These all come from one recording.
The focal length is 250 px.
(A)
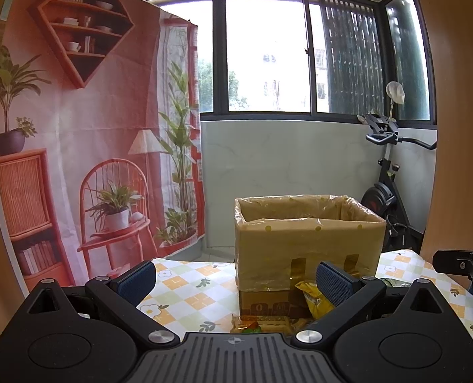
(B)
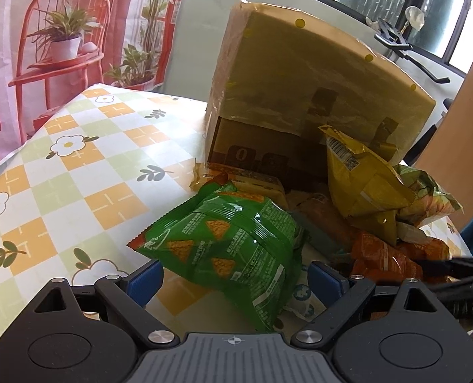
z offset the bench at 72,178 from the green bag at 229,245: 86 millimeters
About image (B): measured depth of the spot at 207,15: 1221 millimeters
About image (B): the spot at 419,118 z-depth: 261 millimeters
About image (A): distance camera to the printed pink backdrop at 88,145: 865 millimeters
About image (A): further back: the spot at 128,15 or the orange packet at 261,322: the spot at 128,15
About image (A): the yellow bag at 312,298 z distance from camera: 357 millimeters
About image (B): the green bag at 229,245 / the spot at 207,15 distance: 1534 millimeters
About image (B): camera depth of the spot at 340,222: 243 millimeters
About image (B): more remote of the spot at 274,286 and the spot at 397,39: the spot at 397,39
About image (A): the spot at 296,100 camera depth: 1739 millimeters
